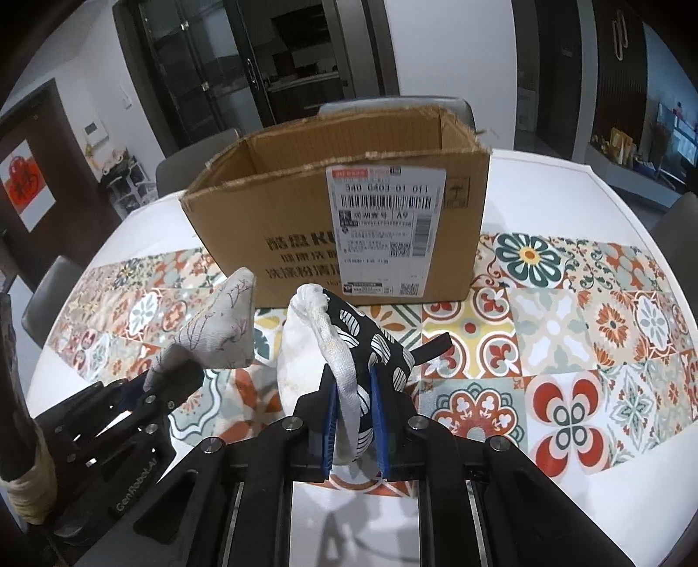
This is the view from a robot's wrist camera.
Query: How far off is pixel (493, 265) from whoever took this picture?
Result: 0.269 m
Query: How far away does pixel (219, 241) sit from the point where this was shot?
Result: 0.204 m
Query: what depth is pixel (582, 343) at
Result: 0.190 m
